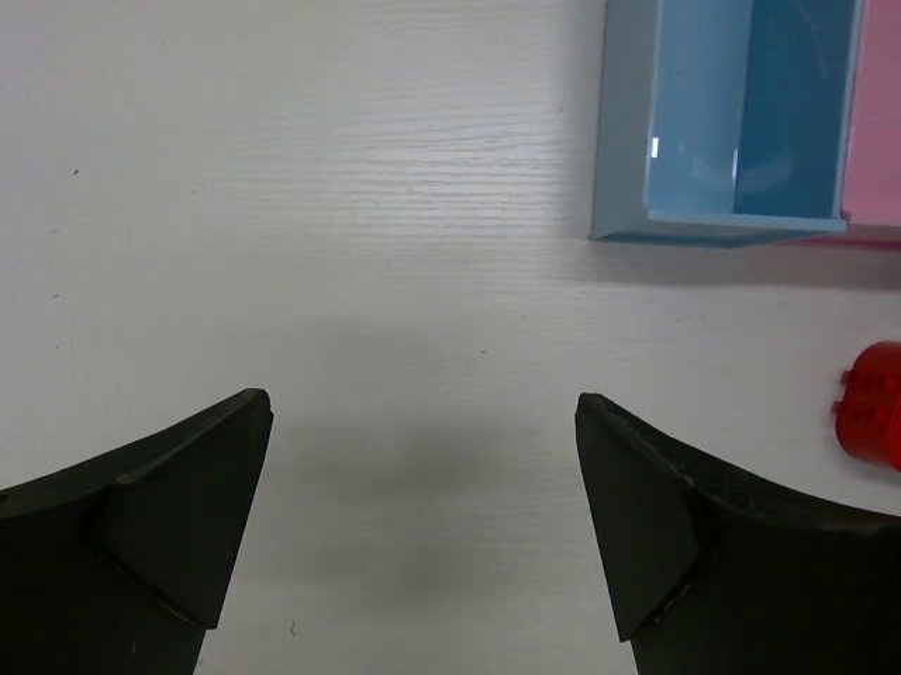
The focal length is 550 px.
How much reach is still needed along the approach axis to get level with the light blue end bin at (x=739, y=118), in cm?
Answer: 17.2
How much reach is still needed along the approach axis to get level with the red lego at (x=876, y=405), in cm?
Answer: 6.0
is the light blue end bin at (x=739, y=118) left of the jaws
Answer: No
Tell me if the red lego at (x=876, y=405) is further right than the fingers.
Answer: Yes
